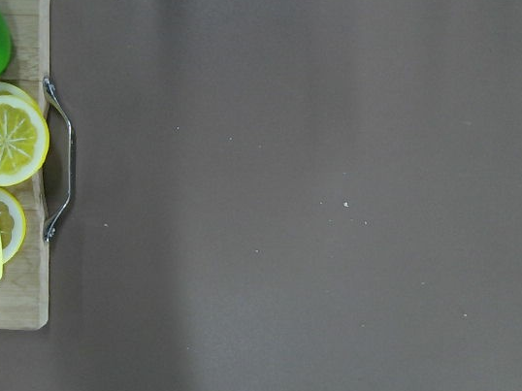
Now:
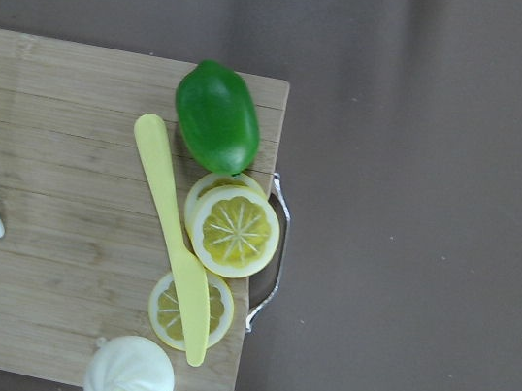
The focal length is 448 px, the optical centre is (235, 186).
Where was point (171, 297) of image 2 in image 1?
out of view
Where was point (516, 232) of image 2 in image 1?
[294, 103]
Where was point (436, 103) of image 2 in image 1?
out of view
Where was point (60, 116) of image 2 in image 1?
out of view
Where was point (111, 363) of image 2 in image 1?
out of view
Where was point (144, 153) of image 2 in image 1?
out of view
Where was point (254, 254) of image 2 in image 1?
[26, 159]
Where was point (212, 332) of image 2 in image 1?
[5, 246]
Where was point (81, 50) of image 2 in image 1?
out of view
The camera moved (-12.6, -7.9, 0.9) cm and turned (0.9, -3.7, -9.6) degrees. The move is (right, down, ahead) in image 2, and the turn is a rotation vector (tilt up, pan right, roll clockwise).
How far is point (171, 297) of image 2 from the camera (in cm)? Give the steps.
Same point in image 1: out of view, so can't triangulate
Depth by eye ≈ 30.8 cm
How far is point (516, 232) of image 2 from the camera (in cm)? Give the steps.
Same point in image 1: (294, 103)
Lens distortion: small
Without the rotation = (294, 103) rotated by (-0.9, 3.7, 9.6) degrees = (336, 123)
Disparity in x = 336 − 516 = -180 px
Pixels from centre = 336 − 235 = 101 px
Depth = (focal length × move right − pixels from centre × move ahead) ÷ disparity = (448 × (-12.6) − 101 × 0.9) ÷ (-180) = (-5644.8 − 90.9) ÷ (-180) = -5735.7 ÷ (-180) = 31.9 cm
